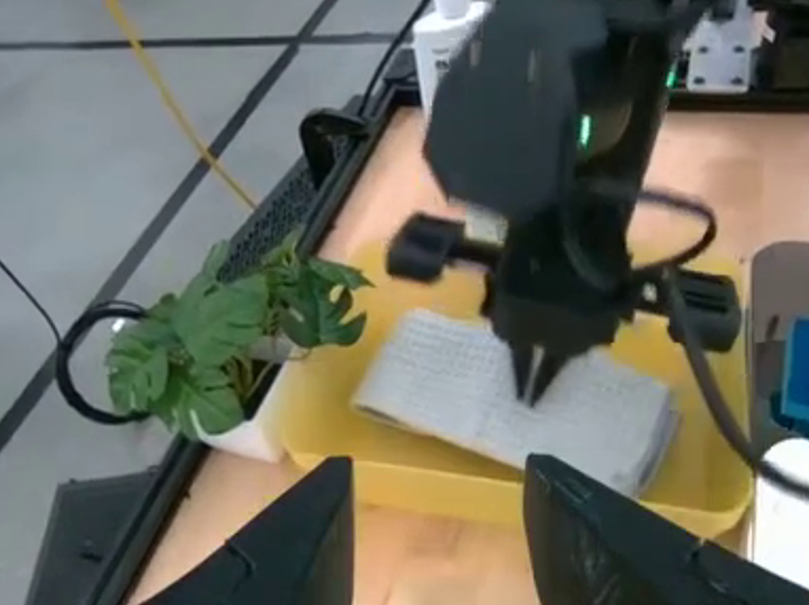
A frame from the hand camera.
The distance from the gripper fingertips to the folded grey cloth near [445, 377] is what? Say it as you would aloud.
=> thirty-two centimetres
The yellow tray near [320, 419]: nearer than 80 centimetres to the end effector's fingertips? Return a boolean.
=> true
